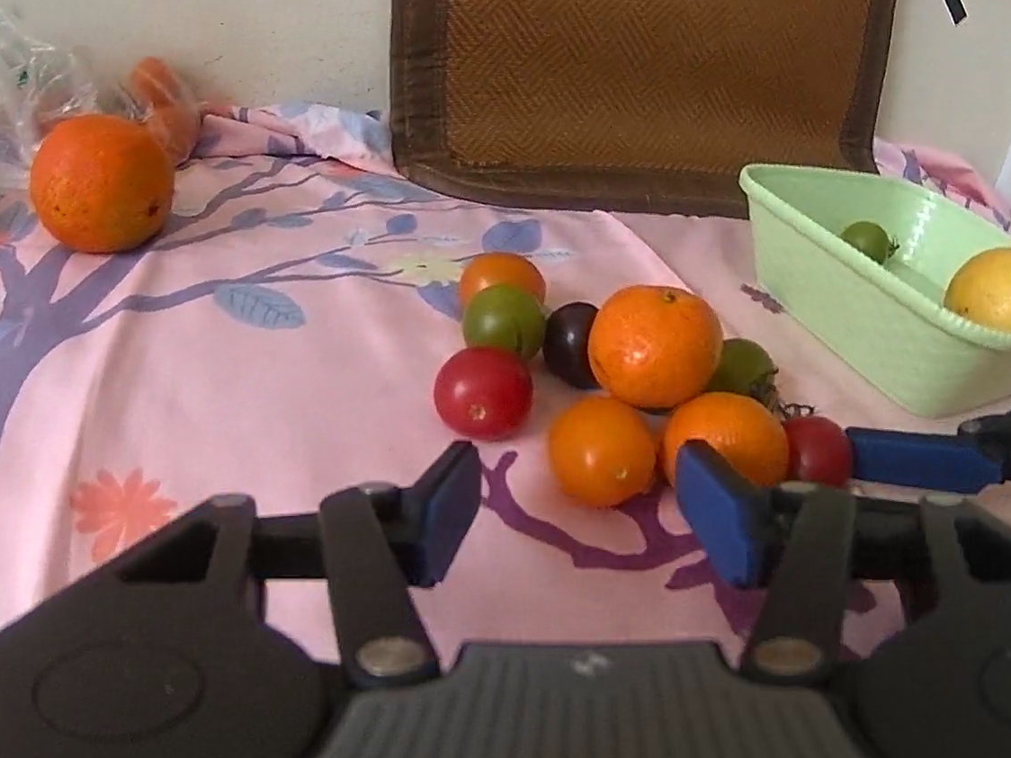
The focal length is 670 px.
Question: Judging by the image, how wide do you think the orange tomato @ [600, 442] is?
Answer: 30 mm

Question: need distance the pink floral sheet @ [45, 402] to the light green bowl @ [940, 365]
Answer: 321 mm

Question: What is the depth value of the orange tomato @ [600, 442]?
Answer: 179 mm

